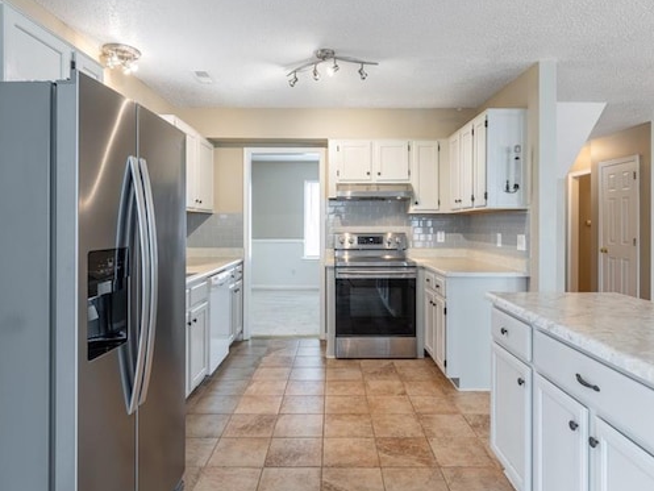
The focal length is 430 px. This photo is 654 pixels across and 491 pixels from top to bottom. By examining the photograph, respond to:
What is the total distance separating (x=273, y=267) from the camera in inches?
321

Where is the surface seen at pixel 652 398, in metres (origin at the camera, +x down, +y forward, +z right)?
(0.38, 1.03, 0.81)

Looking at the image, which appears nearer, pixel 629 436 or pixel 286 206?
pixel 629 436

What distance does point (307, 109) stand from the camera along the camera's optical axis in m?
4.32

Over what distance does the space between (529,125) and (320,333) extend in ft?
9.87

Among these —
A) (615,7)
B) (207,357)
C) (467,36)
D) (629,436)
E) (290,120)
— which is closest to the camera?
(629,436)

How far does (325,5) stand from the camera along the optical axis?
223 cm

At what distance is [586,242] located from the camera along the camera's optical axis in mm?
6499

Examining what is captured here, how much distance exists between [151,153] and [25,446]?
3.34ft

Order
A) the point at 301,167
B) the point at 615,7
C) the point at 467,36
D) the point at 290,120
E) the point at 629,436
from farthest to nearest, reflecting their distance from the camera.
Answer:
the point at 301,167
the point at 290,120
the point at 467,36
the point at 615,7
the point at 629,436

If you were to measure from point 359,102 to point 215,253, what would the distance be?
7.34 ft

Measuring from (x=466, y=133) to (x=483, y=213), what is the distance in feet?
2.81

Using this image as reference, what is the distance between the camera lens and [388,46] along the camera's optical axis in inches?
108

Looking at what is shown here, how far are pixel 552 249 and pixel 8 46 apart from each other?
3228mm

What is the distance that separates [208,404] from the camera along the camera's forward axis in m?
3.11

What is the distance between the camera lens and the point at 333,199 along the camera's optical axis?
4.44 metres

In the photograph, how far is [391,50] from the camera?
9.22 feet

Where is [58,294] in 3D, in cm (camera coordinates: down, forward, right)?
(14, 126, -76)

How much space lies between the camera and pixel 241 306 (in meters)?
4.75

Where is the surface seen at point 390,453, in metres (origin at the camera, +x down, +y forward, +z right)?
(1.15, 2.41, 0.36)

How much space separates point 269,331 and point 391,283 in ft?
6.32

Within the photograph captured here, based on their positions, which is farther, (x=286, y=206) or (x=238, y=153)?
(x=286, y=206)
